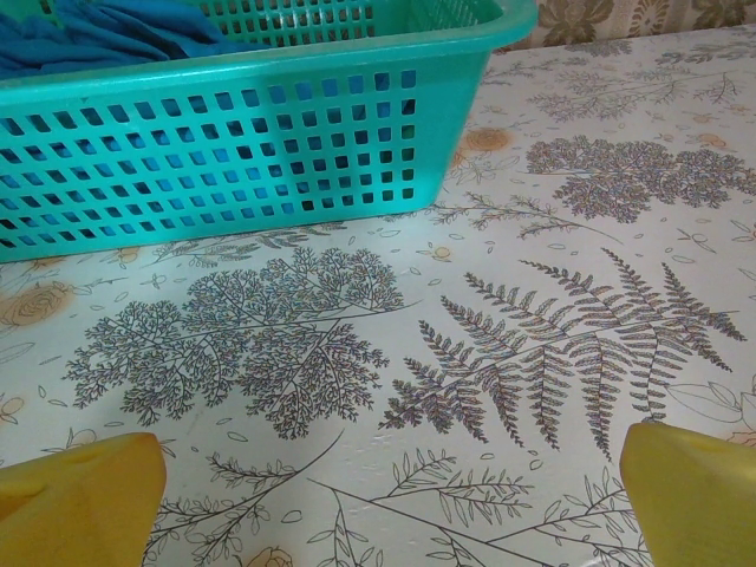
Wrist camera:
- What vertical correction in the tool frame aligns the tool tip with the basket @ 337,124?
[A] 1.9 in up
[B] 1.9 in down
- A
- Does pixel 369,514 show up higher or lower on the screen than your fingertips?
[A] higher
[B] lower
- B
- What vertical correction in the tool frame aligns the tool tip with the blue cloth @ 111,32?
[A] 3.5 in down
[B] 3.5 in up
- B
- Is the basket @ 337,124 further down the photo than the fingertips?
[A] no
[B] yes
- A
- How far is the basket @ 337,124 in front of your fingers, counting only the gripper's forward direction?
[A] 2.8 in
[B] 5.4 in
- B
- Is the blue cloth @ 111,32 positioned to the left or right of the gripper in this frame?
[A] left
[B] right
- A
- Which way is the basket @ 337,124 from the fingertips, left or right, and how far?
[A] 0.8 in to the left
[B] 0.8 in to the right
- A
